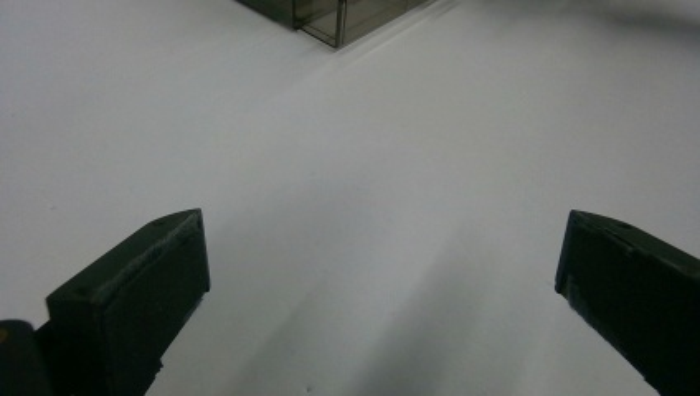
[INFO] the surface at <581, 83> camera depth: 9 inches
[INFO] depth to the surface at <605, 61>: 10 inches
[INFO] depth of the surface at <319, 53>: 9 inches
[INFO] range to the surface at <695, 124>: 9 inches
